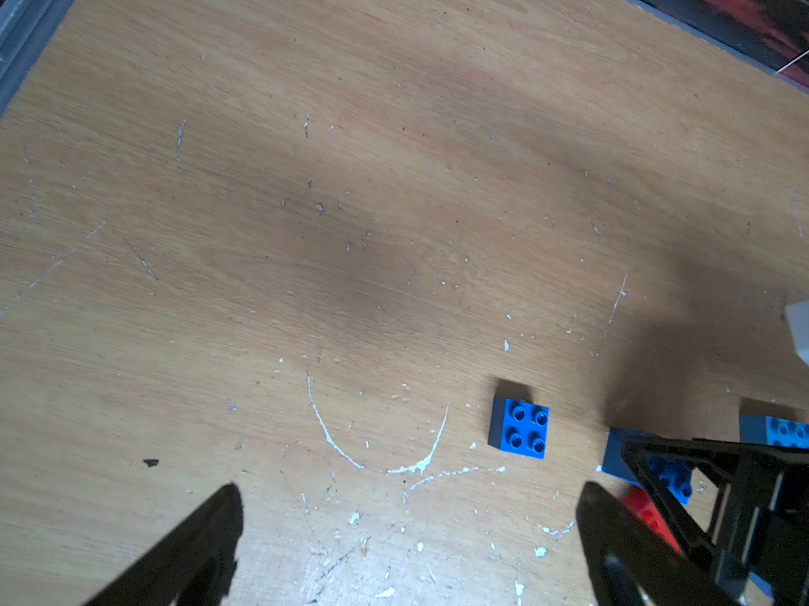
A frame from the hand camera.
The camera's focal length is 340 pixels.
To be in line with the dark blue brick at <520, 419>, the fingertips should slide 7.9 cm to the right.
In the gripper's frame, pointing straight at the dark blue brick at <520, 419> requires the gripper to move down.
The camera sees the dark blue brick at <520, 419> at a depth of 22.6 cm.
